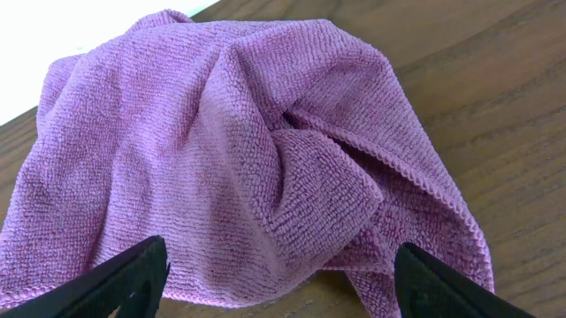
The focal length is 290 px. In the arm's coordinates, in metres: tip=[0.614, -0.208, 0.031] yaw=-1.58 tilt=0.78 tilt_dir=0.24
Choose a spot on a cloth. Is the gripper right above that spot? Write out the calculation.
Cloth: at (233, 141)
Where the gripper would land: (282, 262)
Error right in the picture ≈ -0.018 m
Error up in the picture ≈ 0.044 m
Picture right, in the arm's axes = (cos(yaw), sin(yaw)) = (cos(-1.58), sin(-1.58)) = (-0.009, -1.000)
Picture up, in the arm's axes = (-sin(yaw), cos(yaw)) = (1.000, -0.009)
Move = error right * picture right + error up * picture up = -0.018 * (-0.009, -1.000) + 0.044 * (1.000, -0.009) = (0.044, 0.018) m
Target = tip + move = (0.614, -0.208) + (0.044, 0.018) = (0.658, -0.190) m
Length of the move = sqrt(0.044^2 + 0.018^2) = 0.048 m
Lined up (within 0.02 m)? 0.048 >= 0.02, so no
